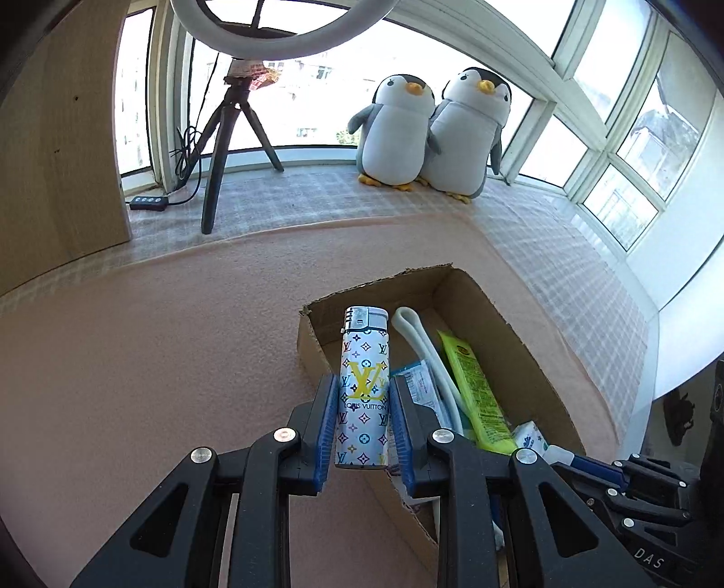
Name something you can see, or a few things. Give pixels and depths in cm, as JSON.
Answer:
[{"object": "white lighter", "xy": [363, 385], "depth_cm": 11.6}]

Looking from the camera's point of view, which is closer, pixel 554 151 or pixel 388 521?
pixel 388 521

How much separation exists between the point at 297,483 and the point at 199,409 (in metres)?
0.167

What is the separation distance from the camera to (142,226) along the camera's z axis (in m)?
0.275

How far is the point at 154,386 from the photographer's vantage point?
18.0cm

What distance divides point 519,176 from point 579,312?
0.636m

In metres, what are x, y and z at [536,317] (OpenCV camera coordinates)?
(0.261, 0.012, 0.364)

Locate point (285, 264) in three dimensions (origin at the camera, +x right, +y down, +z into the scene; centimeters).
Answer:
(-8.6, -5.0, 29.6)

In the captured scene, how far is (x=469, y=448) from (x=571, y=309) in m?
0.497

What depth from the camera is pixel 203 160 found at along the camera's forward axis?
363 millimetres

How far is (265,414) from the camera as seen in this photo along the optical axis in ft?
0.654

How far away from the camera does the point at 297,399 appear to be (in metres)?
0.215

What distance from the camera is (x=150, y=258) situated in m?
0.250

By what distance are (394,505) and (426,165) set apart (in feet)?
1.738

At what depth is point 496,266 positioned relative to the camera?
409 mm

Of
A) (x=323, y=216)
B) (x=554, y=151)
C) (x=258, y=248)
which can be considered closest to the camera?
(x=258, y=248)

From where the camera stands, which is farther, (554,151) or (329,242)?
(554,151)

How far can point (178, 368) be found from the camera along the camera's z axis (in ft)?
0.646
